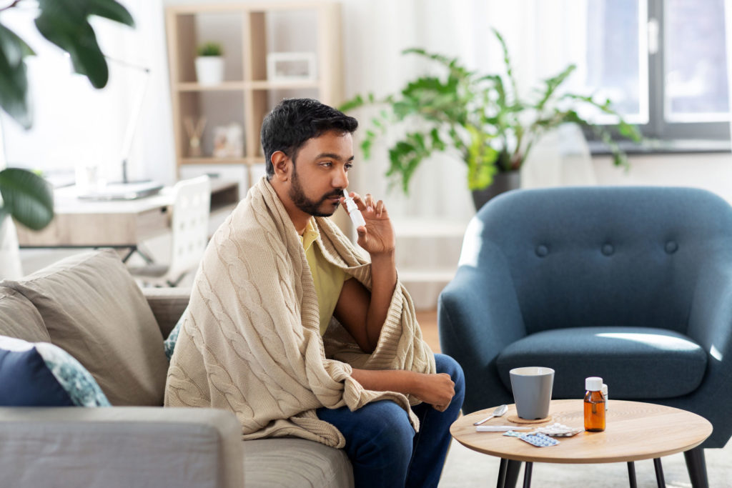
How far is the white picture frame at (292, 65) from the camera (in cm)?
673.5
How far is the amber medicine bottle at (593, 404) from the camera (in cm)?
342.4
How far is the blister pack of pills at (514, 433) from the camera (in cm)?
341.6
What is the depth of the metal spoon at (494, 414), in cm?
356.6
